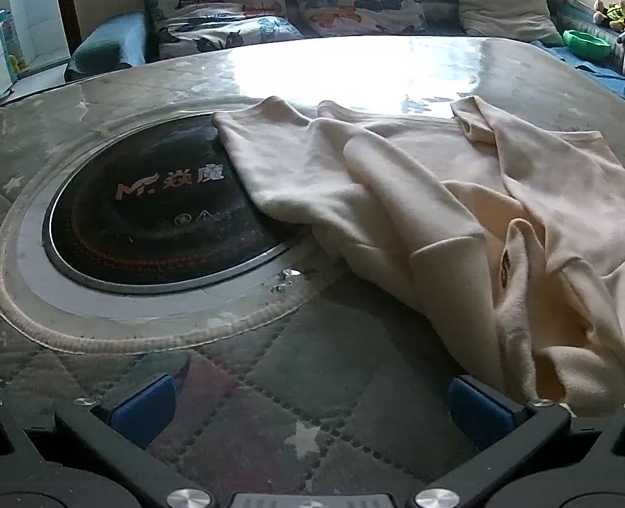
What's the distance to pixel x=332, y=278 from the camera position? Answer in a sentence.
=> Seen from the camera, pixel x=332, y=278 lies at a depth of 9.6in.
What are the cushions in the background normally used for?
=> Leaning or resting on
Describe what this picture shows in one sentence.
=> A cream-colored garment lies crumpled on a covered table beside a round black panel, with a gripper in the foreground and cushions on a seat behind.
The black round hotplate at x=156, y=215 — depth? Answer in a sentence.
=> In this image, the depth of the black round hotplate at x=156, y=215 is roughly 11.5in.
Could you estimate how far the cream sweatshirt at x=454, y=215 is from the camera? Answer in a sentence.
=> The camera depth at the cream sweatshirt at x=454, y=215 is 8.3in.
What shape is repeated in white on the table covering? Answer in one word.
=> Star
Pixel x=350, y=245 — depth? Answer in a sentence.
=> From the viewpoint of this photo, pixel x=350, y=245 is 8.9in away.
